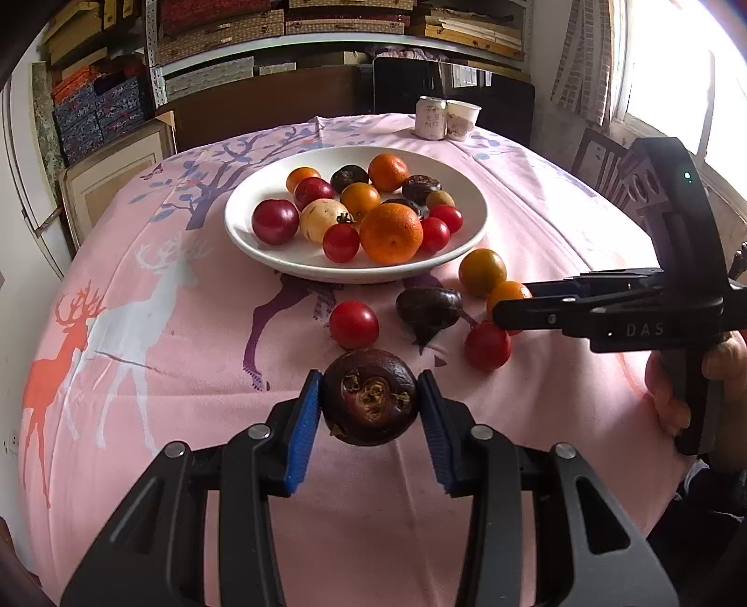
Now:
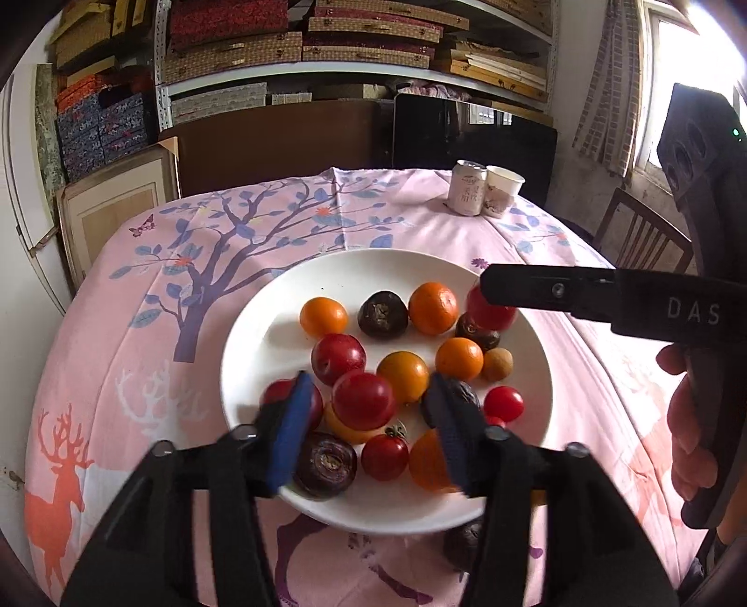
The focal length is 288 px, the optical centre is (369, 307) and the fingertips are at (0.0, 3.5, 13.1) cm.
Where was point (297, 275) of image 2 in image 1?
[283, 163]
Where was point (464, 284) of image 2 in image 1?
[416, 162]
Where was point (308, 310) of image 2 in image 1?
[290, 177]
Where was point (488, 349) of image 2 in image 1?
[431, 191]
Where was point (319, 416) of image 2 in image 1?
[295, 224]
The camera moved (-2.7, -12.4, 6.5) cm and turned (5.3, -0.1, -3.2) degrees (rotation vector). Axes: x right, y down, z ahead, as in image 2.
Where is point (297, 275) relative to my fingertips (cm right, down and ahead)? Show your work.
Match in image 1: (283, 163)
Lens distortion: too large to triangulate
Depth: about 26.6 cm
Right of the camera: about -6.9 cm
Down from the camera: about -3.1 cm
Offset = (right, down, depth) - fingertips = (-6.9, -3.1, 26.6) - (0.0, 3.5, 13.1) = (-6.9, -6.6, 13.5) cm
Would closing now pinch that exact spot? no
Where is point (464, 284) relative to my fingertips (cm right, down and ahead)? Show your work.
Match in image 1: (416, 162)
Lens distortion: too large to triangulate
Depth: about 27.9 cm
Right of the camera: about 9.6 cm
Down from the camera: about -2.4 cm
Offset = (right, down, depth) - fingertips = (9.6, -2.4, 27.9) - (0.0, 3.5, 13.1) = (9.6, -5.9, 14.8) cm
Would closing now pinch that exact spot? no
